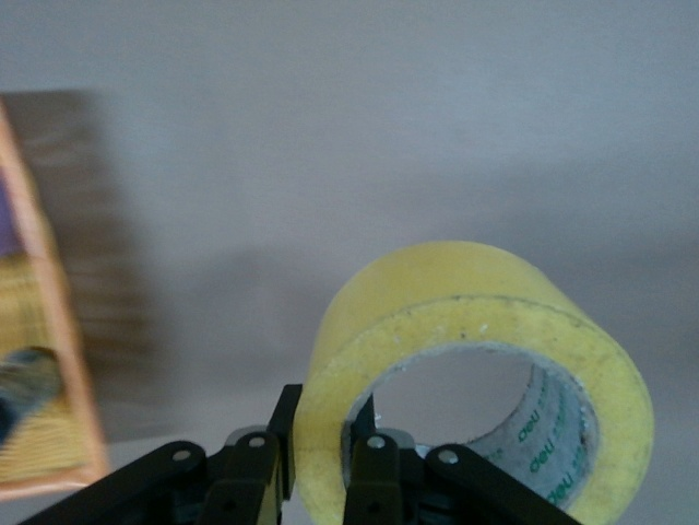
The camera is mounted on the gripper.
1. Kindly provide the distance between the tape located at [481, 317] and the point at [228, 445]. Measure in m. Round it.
0.08 m.
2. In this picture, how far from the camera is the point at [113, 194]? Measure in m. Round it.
0.32 m.
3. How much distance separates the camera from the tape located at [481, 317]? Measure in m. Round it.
0.11 m.
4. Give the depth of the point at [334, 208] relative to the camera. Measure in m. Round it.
0.35 m.
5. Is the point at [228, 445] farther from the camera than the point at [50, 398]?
Nope.
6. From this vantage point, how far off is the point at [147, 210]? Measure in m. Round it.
0.33 m.
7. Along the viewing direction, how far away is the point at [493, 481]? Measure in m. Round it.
0.10 m.
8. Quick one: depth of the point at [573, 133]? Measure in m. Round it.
0.36 m.
